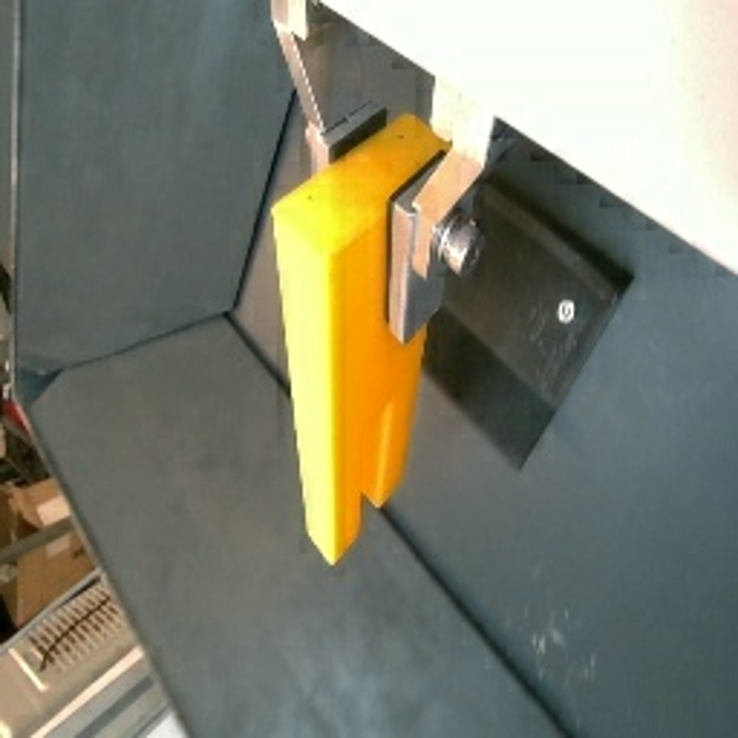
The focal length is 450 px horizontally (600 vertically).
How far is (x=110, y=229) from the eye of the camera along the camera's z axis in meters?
0.421

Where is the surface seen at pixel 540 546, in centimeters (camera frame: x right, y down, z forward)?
(12.9, 9.5, 32.1)

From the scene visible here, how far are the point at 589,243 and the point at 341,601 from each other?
27.4cm

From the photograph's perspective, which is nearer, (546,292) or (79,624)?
(546,292)

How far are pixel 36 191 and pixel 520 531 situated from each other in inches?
18.24

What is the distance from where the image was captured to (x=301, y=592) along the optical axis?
0.378m

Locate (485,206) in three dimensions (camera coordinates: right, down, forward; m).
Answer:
(0.084, -0.082, 0.300)

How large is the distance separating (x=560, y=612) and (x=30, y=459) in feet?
10.264

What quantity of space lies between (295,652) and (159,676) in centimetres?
11.8

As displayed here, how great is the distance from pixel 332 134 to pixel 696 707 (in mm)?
337

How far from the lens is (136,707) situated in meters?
0.404

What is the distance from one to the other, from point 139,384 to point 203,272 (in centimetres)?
11.4

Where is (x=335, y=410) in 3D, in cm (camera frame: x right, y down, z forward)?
(-0.8, 1.0, 14.8)

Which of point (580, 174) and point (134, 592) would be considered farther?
point (134, 592)

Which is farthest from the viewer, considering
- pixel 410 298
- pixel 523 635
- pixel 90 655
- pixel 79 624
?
pixel 79 624

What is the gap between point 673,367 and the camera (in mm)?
259

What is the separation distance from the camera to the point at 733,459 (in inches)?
9.80

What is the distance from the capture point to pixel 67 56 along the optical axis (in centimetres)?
35.5

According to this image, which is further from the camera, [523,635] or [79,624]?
[79,624]

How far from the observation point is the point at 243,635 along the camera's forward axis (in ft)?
1.227

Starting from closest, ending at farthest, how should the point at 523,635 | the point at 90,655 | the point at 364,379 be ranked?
the point at 364,379 < the point at 523,635 < the point at 90,655

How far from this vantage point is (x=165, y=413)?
1.486 feet

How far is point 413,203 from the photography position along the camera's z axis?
106mm
